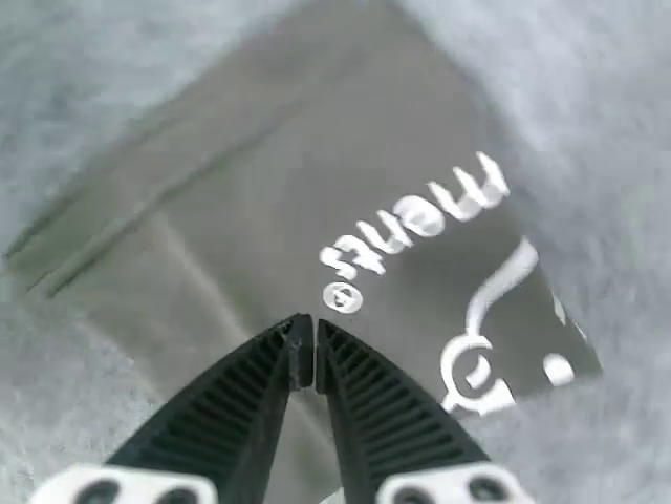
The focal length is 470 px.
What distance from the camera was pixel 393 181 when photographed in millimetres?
182

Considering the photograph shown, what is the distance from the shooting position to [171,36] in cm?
16.2

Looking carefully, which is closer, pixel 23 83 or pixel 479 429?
pixel 23 83

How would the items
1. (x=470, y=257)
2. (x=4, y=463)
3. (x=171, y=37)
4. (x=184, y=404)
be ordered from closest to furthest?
(x=184, y=404) < (x=171, y=37) < (x=470, y=257) < (x=4, y=463)

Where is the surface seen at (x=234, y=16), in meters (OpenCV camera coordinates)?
(-0.038, -0.080, 0.160)

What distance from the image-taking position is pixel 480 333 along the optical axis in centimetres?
20.7

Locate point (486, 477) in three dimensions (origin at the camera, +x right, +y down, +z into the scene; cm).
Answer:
(2.2, 3.6, 7.6)

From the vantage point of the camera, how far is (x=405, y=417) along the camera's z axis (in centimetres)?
9.4

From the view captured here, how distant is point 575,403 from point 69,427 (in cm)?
23.6

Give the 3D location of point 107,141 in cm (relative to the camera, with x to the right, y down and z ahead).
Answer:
(-8.7, -4.1, 17.4)

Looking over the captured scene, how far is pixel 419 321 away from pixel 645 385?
0.370 ft

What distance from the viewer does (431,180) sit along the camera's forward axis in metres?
0.18

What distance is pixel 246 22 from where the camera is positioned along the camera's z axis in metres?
0.16

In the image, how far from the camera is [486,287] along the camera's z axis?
0.20m

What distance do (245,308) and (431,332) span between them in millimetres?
81

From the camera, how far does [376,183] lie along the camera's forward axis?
0.597 feet

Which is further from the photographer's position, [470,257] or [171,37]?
[470,257]

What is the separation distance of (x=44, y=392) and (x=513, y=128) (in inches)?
8.97

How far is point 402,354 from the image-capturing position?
210mm

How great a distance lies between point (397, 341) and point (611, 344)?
9.6cm

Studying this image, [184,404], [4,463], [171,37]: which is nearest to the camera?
[184,404]

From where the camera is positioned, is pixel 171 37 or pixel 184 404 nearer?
pixel 184 404

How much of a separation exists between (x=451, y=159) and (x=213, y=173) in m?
0.09
